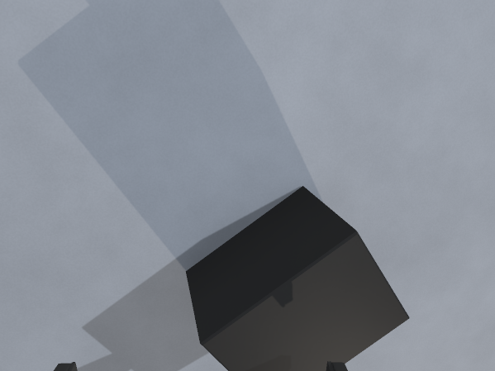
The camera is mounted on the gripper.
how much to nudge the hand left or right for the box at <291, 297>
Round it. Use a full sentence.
The sideways correction needed to align the end effector with the box at <291, 297> is 3 centimeters right.
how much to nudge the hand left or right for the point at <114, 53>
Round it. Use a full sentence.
The sideways correction needed to align the end effector with the point at <114, 53> is 3 centimeters left.
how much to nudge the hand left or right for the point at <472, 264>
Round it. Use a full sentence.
The sideways correction needed to align the end effector with the point at <472, 264> is 15 centimeters right.
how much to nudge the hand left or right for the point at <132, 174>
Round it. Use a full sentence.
The sideways correction needed to align the end effector with the point at <132, 174> is 3 centimeters left.
